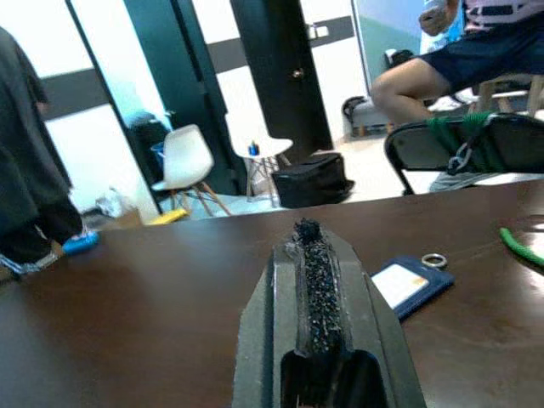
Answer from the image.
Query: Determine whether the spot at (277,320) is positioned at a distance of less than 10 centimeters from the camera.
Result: Yes
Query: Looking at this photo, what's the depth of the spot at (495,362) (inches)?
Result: 9.4
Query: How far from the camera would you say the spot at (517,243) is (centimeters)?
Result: 33.6
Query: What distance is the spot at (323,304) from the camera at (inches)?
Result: 2.9
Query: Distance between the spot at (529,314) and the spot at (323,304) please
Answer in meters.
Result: 0.279
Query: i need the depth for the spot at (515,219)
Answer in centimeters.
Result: 37.8
